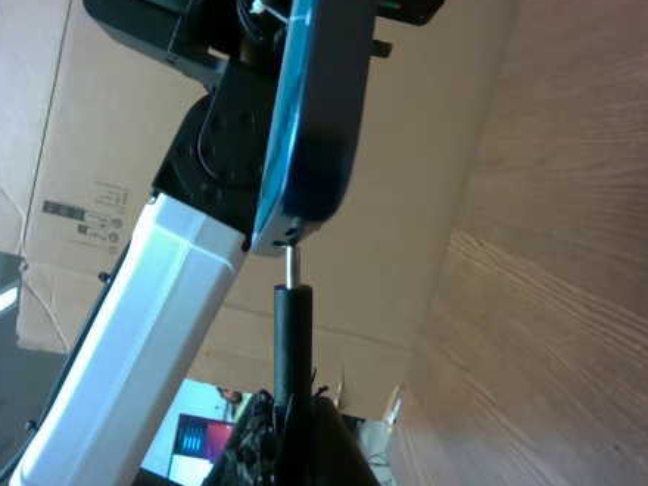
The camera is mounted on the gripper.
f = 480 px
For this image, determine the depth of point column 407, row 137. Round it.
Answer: 32in
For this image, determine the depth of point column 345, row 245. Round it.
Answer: 33in
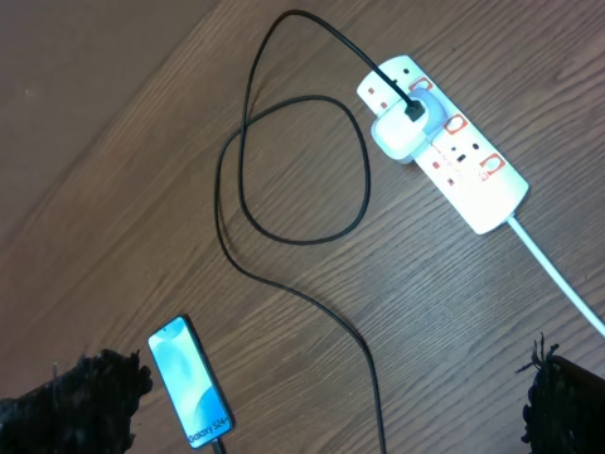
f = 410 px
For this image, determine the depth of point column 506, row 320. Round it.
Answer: 15in
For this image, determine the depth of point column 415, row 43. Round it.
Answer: 17in
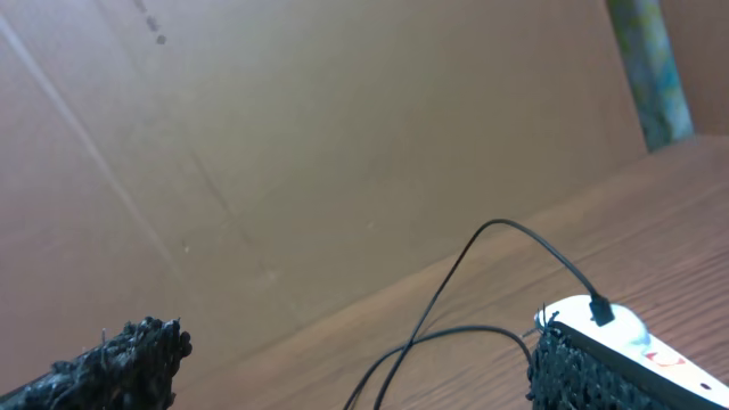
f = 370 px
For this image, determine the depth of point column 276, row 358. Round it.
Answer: 25in
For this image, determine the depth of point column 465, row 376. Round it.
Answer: 15in
